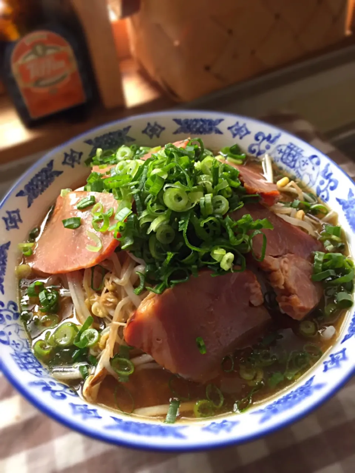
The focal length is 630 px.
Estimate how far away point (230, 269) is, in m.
0.357
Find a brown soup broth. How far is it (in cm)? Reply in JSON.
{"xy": [230, 371], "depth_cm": 36.4}
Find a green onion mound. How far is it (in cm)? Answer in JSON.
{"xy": [177, 211], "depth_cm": 36.0}
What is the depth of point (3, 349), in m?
0.351
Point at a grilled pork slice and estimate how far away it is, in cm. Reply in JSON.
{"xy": [198, 321], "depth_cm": 35.7}
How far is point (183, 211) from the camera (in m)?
0.360
